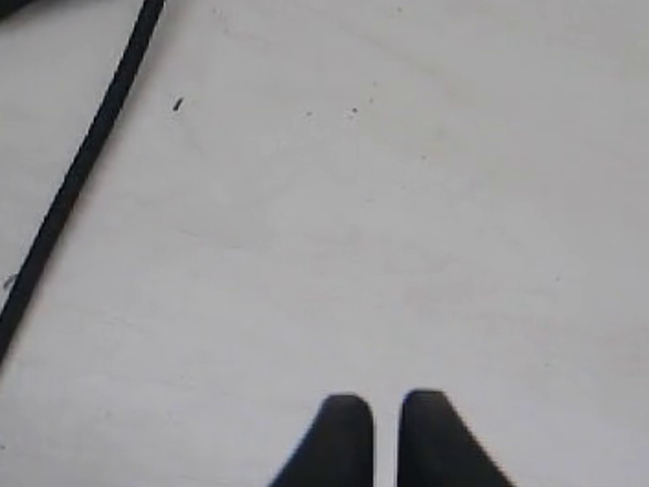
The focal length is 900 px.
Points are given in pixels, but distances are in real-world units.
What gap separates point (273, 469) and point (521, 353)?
8.7 centimetres

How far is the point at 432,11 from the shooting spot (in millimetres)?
336

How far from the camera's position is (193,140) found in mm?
317

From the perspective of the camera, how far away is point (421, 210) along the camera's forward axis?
1.009ft

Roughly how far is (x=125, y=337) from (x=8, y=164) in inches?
2.97

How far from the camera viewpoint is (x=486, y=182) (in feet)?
1.02

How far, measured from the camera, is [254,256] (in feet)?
0.99

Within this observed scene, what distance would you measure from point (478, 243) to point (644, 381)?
69 millimetres

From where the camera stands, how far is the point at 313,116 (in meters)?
0.32

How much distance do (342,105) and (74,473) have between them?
151mm

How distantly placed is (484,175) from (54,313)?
0.15 metres

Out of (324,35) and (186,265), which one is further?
(324,35)

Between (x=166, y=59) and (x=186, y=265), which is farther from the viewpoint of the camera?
(x=166, y=59)

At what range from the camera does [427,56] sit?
329mm

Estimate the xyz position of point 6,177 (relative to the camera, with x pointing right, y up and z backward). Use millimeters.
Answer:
(-108, 22, -313)

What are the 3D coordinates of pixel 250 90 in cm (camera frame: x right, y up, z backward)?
(-2.6, 5.4, -32.4)

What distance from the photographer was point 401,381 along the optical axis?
11.29 inches

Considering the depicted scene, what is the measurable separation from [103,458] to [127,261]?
0.209ft

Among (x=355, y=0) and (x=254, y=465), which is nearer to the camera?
(x=254, y=465)

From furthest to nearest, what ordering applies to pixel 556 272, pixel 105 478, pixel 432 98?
pixel 432 98 > pixel 556 272 > pixel 105 478

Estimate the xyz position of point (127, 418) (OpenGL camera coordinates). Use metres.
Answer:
(-0.061, -0.054, -0.283)

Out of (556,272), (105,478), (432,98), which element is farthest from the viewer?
(432,98)

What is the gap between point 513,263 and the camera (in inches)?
11.83
